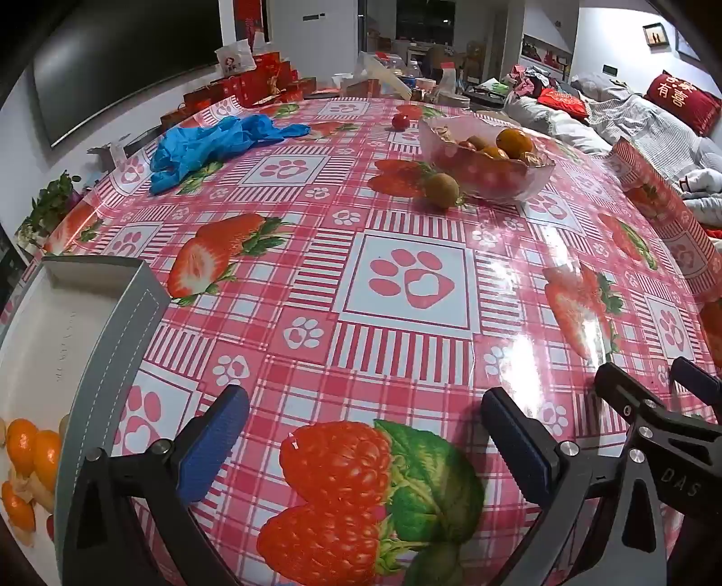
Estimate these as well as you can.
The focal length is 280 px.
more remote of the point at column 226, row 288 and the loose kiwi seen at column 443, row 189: The loose kiwi seen at column 443, row 189.
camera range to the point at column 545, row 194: 8.9 in.
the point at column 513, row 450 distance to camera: 2.9 in.
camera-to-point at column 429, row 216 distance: 7.4 in.
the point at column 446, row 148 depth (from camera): 7.0 in.
